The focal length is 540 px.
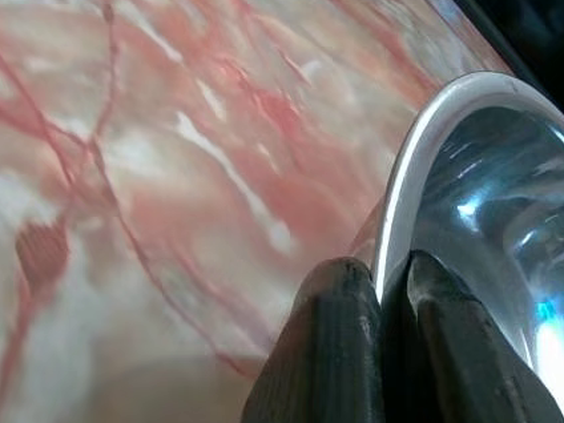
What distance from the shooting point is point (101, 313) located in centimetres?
15.8

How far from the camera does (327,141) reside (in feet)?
0.995

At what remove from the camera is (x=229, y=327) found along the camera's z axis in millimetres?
184

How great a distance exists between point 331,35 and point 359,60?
0.091 feet

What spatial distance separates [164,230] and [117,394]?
62 mm

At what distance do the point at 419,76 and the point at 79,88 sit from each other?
0.349m

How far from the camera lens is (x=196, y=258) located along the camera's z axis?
193 mm

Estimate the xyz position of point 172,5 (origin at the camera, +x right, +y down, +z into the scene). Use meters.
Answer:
(-0.054, -0.102, 0.279)

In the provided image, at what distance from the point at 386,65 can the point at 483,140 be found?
1.005 feet

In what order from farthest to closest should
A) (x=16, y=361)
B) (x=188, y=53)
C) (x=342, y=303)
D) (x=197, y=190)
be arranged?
(x=188, y=53)
(x=197, y=190)
(x=16, y=361)
(x=342, y=303)

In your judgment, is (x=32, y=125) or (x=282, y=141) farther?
(x=282, y=141)

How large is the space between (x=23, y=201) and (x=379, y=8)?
1.409ft

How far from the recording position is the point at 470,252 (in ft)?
0.574

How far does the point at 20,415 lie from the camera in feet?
0.426

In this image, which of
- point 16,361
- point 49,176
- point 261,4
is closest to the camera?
point 16,361

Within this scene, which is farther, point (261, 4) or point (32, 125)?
point (261, 4)

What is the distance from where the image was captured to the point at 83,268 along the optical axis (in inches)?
6.45

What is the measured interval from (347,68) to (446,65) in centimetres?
22.3

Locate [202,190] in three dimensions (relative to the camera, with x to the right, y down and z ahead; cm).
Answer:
(-3.1, -0.8, 21.6)

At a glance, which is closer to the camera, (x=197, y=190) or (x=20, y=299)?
(x=20, y=299)

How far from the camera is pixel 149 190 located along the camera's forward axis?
0.199 m

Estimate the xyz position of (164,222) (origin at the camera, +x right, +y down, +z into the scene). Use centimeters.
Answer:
(-4.1, 0.4, 19.4)

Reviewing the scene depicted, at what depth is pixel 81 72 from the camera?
0.695ft
